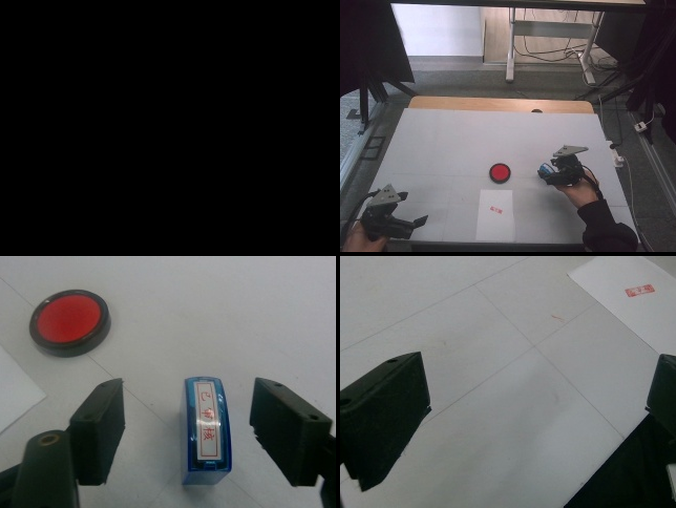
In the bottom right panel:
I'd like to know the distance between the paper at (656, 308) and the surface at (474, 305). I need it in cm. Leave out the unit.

19.2

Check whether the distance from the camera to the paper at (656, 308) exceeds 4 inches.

yes

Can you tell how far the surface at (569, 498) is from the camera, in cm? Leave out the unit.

15.4

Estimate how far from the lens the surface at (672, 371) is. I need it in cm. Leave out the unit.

7.3

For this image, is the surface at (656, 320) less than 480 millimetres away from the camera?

yes

